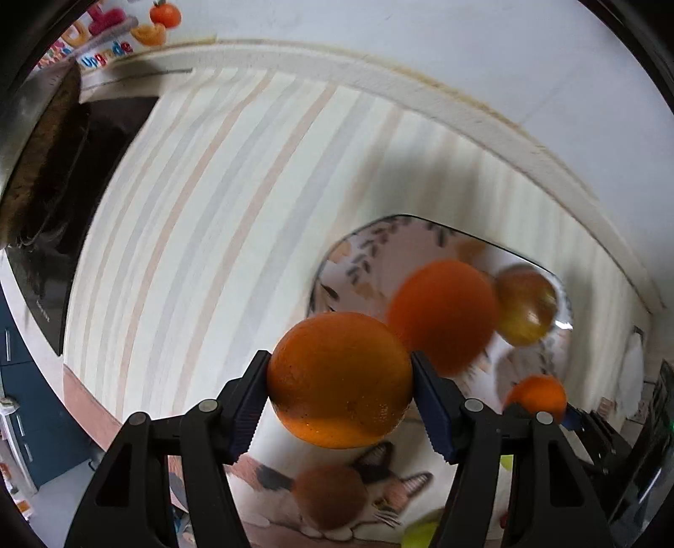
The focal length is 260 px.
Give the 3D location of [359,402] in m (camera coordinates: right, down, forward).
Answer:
(0.008, 0.044, 0.090)

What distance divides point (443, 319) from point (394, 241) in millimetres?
80

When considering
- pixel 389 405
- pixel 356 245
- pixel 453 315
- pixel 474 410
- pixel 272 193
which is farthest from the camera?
pixel 272 193

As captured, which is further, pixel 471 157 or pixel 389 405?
pixel 471 157

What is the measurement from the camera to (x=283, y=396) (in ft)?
0.313

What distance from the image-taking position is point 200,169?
21.7 centimetres

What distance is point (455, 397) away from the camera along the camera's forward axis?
7.9 centimetres

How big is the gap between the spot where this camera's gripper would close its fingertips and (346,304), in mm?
74

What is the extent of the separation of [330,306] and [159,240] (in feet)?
0.609

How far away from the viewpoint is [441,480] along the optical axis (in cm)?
20.3

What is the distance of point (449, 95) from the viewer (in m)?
0.187

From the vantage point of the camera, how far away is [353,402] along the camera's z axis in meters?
0.089

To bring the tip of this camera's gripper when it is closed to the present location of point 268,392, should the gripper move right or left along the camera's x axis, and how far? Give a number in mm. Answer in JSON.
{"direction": "left", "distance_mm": 31}

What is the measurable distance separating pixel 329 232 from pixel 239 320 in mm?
108

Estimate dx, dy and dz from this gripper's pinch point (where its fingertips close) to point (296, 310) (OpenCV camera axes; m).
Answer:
(-0.035, -0.014, 0.081)

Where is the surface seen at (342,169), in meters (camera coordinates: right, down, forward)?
(0.003, -0.107, 0.221)

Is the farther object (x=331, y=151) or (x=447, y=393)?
(x=331, y=151)

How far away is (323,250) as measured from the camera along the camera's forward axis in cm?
21.6

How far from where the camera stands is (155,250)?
211 millimetres

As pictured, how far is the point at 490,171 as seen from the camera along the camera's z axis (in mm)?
227

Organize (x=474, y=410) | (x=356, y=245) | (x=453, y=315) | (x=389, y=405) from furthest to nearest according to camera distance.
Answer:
(x=356, y=245)
(x=453, y=315)
(x=389, y=405)
(x=474, y=410)

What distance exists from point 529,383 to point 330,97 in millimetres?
334

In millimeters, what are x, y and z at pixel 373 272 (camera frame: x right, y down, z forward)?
(28, -11, 206)

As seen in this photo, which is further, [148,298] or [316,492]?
[148,298]

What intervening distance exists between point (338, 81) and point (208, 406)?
1.017 ft

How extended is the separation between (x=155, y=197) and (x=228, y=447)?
0.265 metres

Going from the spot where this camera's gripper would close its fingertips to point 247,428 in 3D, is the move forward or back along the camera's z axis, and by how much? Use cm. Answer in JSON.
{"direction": "back", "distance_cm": 5.2}
